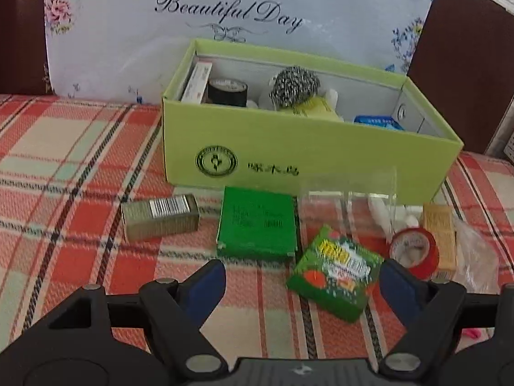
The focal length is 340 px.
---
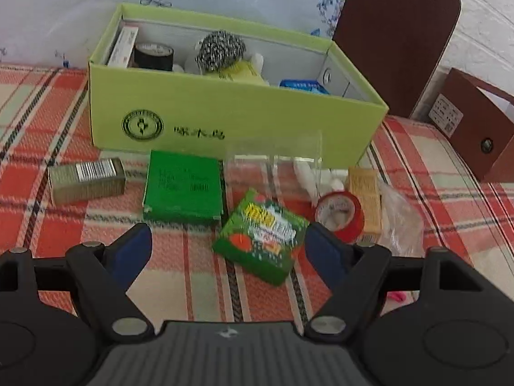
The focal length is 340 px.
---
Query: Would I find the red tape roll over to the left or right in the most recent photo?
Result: Right
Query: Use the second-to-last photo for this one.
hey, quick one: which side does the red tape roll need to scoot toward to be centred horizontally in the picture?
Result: Left
